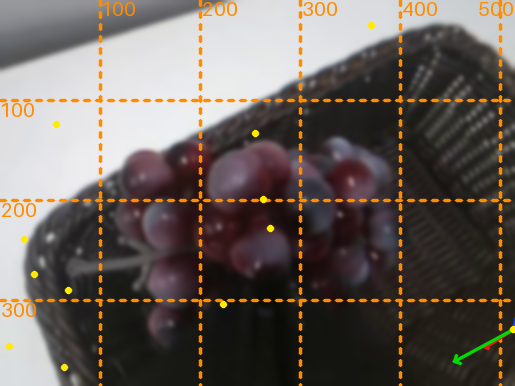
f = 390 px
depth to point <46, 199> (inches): 12
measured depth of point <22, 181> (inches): 12
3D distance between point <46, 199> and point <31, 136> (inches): 2
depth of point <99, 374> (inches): 8
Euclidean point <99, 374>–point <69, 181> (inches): 6
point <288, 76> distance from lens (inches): 14
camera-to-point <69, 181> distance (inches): 12
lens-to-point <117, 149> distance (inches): 12
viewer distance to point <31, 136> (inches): 12
